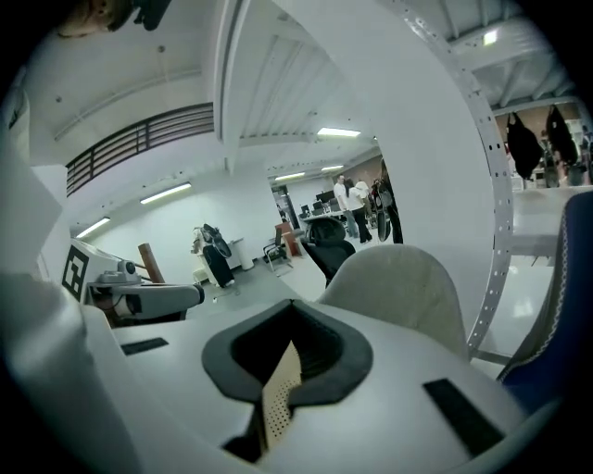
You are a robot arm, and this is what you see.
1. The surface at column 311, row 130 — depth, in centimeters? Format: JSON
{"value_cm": 285.9}
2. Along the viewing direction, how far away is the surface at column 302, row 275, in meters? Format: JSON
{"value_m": 2.663}
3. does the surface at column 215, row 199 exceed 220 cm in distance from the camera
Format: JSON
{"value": true}
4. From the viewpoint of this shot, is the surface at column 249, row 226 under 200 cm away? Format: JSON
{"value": false}
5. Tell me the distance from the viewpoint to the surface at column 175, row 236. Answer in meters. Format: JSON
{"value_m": 2.713}
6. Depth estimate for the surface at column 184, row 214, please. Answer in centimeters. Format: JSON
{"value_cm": 283.9}
